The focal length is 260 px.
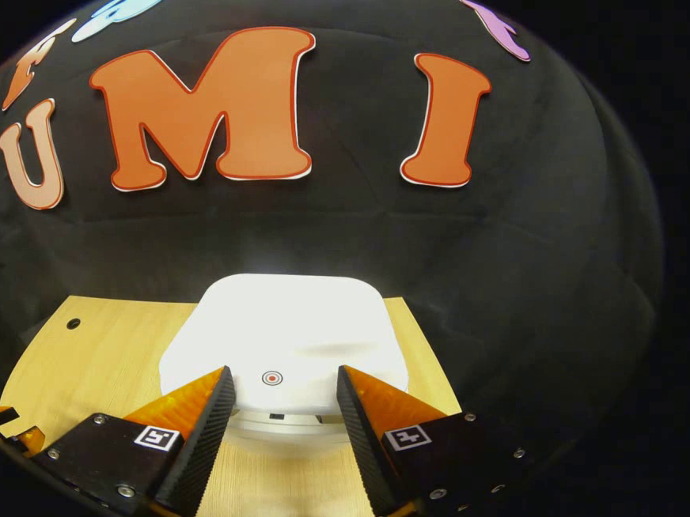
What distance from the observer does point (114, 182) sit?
27.9 centimetres

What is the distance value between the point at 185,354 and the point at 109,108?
41.2 cm

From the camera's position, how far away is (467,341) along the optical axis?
2.147 ft

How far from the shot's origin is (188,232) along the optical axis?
40.2cm

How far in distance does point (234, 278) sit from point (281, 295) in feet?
0.229

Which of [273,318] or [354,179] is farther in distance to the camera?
[354,179]

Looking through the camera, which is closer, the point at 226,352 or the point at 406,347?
the point at 226,352

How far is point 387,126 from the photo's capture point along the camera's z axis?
1.106 feet

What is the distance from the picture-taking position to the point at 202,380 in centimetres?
10.7

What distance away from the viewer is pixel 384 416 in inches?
3.54

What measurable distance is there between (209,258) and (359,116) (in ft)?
1.349

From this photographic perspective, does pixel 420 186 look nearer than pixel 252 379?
No

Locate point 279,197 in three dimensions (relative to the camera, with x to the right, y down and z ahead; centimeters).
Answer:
(-10.4, -11.5, 39.5)

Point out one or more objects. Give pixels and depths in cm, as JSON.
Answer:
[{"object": "lid", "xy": [282, 331], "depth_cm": 20.4}]

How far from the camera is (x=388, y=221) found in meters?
0.479

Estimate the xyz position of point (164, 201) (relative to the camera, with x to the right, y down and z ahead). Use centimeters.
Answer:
(-30.0, -11.5, 34.3)

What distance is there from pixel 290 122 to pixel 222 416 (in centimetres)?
37.6

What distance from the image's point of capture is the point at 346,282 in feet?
0.996
